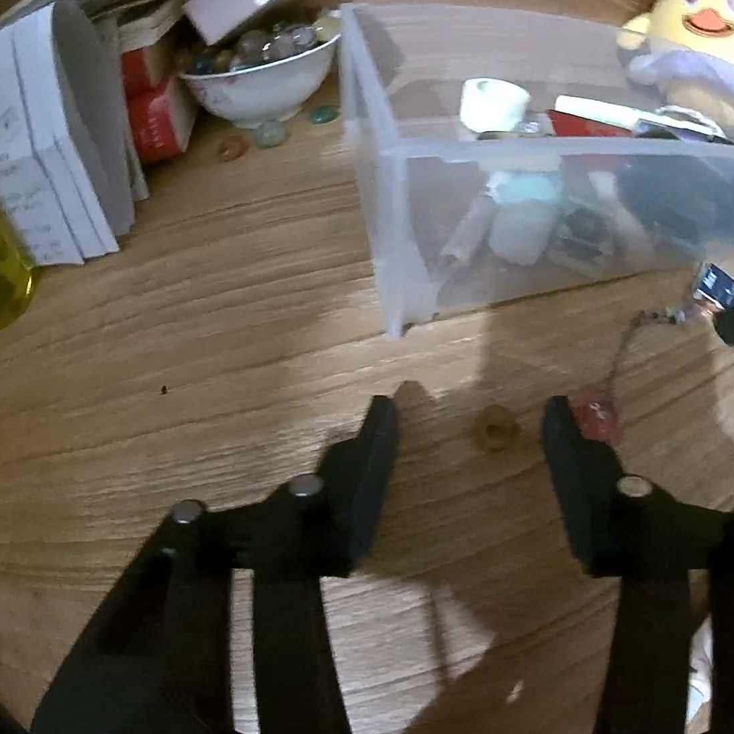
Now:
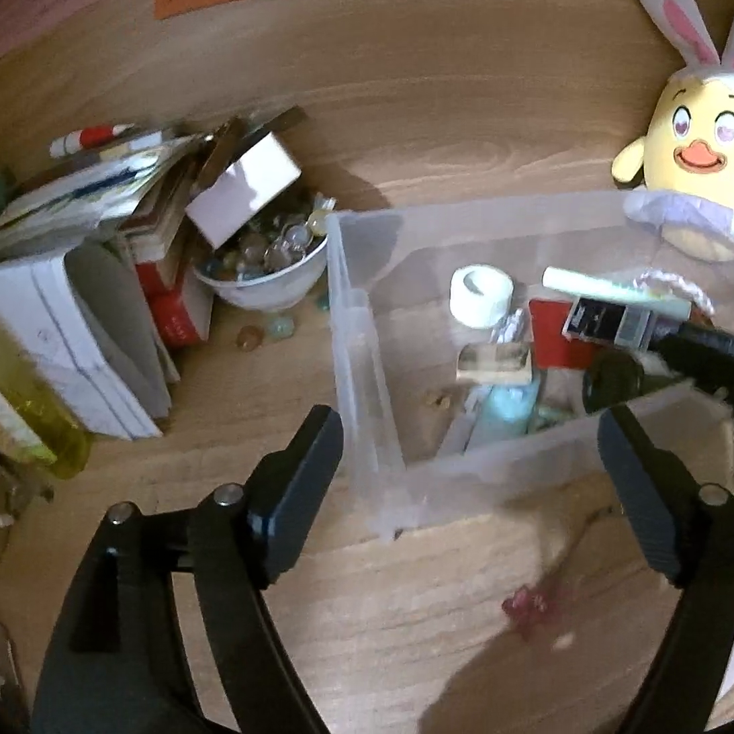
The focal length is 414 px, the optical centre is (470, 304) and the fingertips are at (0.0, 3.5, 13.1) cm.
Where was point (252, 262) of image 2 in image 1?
[249, 55]
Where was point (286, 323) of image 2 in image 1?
[276, 130]
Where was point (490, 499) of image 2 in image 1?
[518, 290]
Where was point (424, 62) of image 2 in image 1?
out of view
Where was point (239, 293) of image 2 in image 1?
[230, 89]
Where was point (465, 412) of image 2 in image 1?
[488, 194]
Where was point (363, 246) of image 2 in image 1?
[380, 35]
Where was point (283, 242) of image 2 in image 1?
[286, 36]
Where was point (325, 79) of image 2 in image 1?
out of view
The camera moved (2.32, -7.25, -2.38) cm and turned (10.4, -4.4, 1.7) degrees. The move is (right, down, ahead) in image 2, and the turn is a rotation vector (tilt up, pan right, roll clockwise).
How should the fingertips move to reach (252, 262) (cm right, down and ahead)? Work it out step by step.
In image 1: (249, 55)
Lens distortion: too large to triangulate
Depth by eye ≈ 22.4 cm
Right of the camera ≈ -13.2 cm
Down from the camera ≈ -2.6 cm
Offset = (right, down, depth) - fingertips = (-13.2, -2.6, 22.4) - (0.0, 3.5, 13.1) = (-13.2, -6.1, 9.3) cm
Would the fingertips close on that exact spot? no
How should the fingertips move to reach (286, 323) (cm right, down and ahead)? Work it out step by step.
In image 1: (276, 130)
Lens distortion: too large to triangulate
Depth by eye ≈ 25.7 cm
Right of the camera ≈ -12.3 cm
Down from the camera ≈ 1.2 cm
Offset = (right, down, depth) - fingertips = (-12.3, 1.2, 25.7) - (0.0, 3.5, 13.1) = (-12.3, -2.3, 12.6) cm
Would the fingertips close on that exact spot? no
